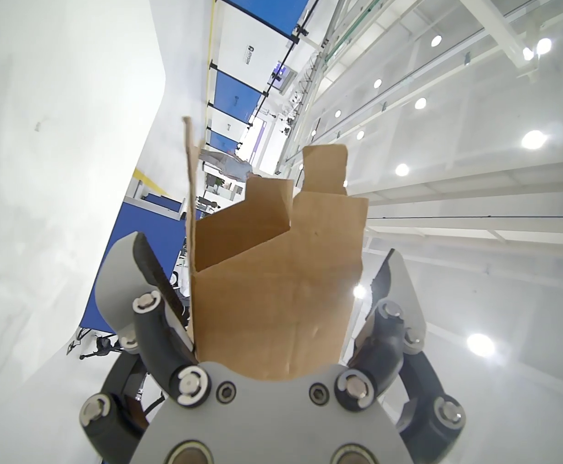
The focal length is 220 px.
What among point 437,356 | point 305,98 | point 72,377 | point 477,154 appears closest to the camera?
point 72,377

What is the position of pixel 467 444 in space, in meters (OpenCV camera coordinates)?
(3.049, 3.435, 3.105)

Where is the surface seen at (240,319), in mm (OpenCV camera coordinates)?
(-21, 44, 108)

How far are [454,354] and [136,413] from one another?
5.725 m

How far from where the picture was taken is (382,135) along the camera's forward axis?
5.348 meters

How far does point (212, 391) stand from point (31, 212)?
307mm

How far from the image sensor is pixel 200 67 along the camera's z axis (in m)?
3.193

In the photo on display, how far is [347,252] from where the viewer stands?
11.8 centimetres

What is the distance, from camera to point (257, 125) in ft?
23.196

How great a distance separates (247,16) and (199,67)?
93.6cm

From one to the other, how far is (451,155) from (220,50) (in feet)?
13.814

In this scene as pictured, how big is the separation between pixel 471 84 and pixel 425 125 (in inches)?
36.70

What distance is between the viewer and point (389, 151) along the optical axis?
5.134m

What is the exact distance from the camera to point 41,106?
0.182 m

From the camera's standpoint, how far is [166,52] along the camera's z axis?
1.994 meters

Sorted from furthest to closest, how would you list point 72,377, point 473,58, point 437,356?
point 437,356, point 473,58, point 72,377

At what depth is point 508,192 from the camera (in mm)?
3619

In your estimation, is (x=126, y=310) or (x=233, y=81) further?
(x=233, y=81)

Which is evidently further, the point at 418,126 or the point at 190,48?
the point at 418,126

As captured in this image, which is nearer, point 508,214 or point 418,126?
point 508,214

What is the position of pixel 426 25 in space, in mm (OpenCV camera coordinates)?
(2822, -4019, 4121)

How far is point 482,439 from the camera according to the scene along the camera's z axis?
9.701ft

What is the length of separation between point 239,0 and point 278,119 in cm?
472.7
